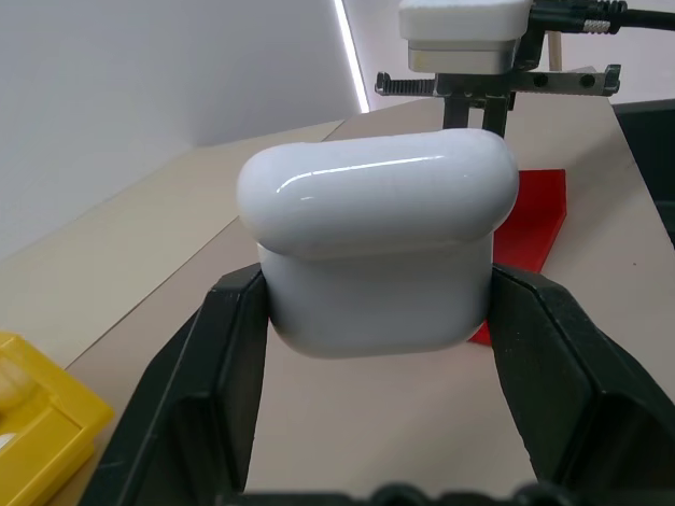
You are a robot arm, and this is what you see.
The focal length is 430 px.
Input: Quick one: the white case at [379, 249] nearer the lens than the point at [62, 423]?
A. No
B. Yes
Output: B.
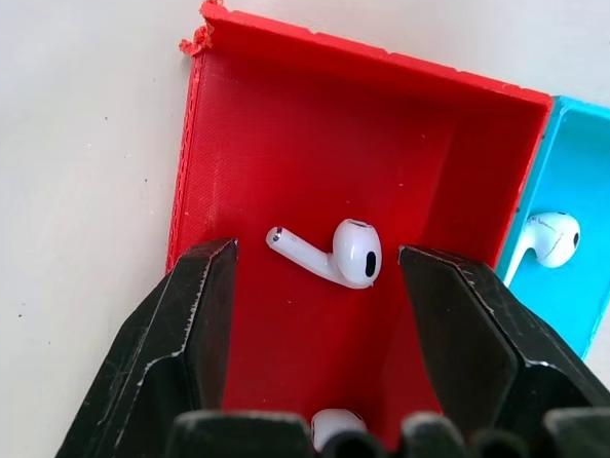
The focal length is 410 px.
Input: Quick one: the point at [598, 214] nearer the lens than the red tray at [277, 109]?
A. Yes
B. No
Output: B.
